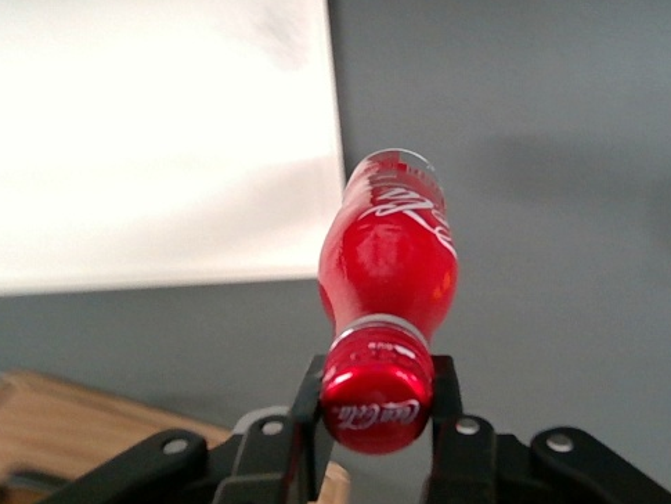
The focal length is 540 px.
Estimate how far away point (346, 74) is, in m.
0.419
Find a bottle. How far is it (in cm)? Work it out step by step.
Location: (389, 261)
Opposite edges: (323, 301), (450, 301)
Span in the image = 450 - 323 = 127 px
Real span: about 4.3 cm
Distance from the camera = focal length * real span / span in the image = 540 * 4.3 / 127 = 18.3 cm
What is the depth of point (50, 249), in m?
0.461
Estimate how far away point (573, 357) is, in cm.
50.7
